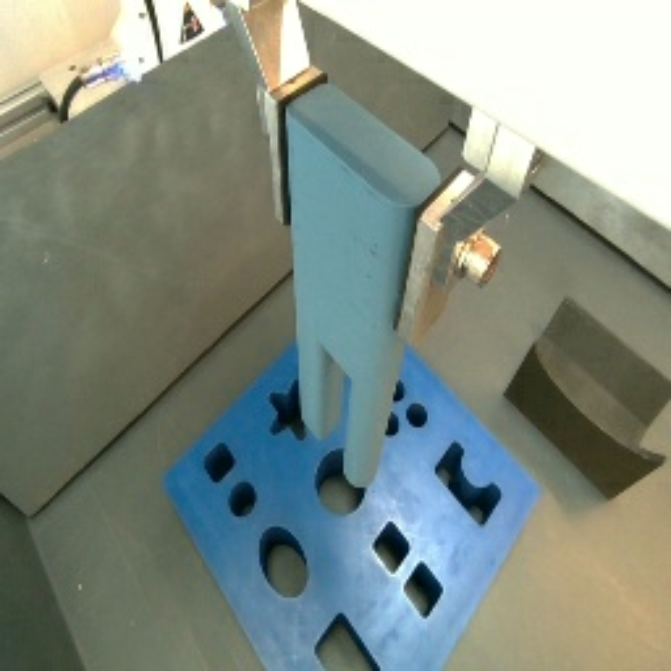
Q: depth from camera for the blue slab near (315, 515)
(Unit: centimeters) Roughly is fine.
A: Approximately 34 cm
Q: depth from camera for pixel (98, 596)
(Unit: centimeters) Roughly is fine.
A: Approximately 36 cm
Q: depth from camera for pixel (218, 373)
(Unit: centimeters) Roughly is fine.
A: Approximately 46 cm
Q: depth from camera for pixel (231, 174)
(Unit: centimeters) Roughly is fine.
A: Approximately 46 cm
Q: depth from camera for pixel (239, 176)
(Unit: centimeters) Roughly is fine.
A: Approximately 46 cm
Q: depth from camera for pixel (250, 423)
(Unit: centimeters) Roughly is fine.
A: Approximately 38 cm
